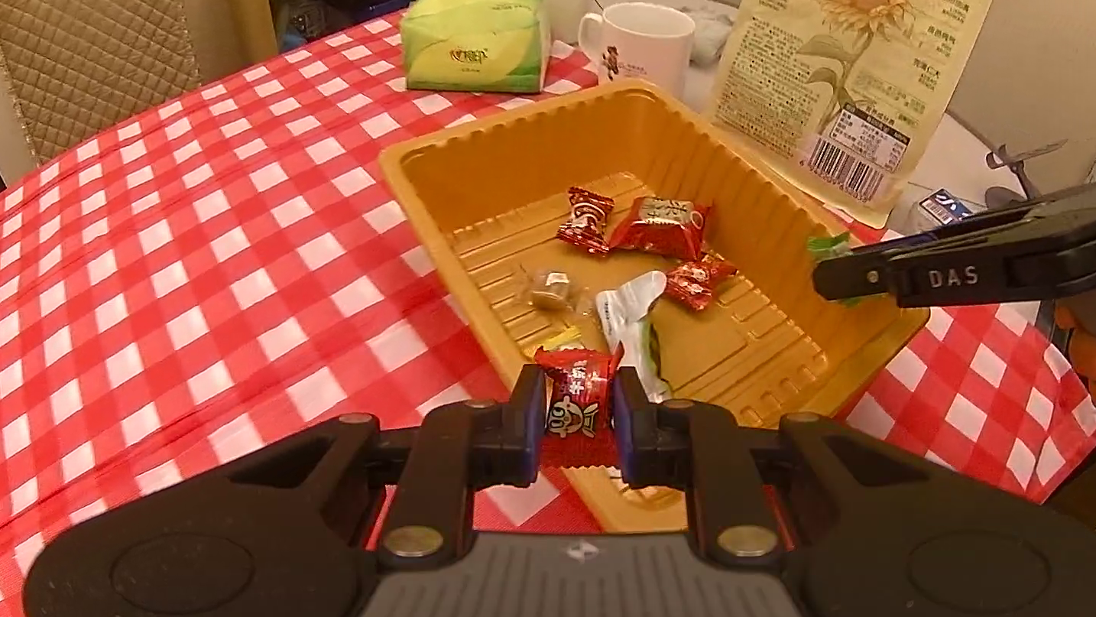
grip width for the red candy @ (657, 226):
0.035 m.
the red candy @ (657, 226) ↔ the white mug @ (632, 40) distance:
0.186 m.
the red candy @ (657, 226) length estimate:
0.053 m.
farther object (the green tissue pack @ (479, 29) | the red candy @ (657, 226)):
The green tissue pack.
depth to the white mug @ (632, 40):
0.458 m.
